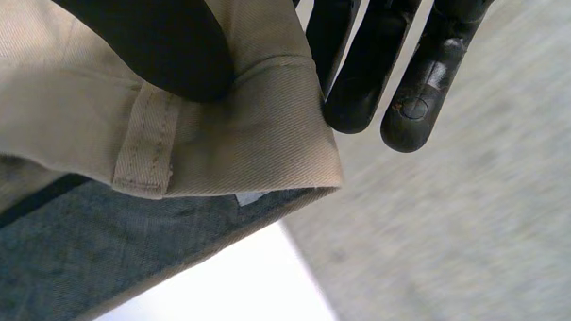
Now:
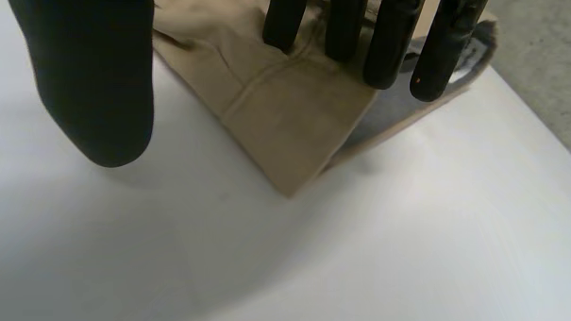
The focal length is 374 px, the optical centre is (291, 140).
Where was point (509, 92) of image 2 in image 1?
[288, 250]
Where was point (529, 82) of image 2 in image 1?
[303, 241]
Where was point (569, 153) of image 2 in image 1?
[321, 294]
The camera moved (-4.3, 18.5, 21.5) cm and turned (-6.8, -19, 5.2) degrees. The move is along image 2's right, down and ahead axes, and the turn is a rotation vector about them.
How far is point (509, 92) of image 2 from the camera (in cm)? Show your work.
Match in image 1: (288, 250)
Lens distortion: small
Corrected for the turn = (288, 250) rotated by (6.8, 19, -5.2) degrees = (423, 202)
Shift in y = 202 - 92 = 110 px
Pixels from centre = 202 - 140 = 62 px
Depth = (focal length * move down - pixels from centre * move ahead) / shift = (374 * 18.5 - 62 * 21.5) / 110 = (6919 - 1333) / 110 = 5586 / 110 = 50.8 cm
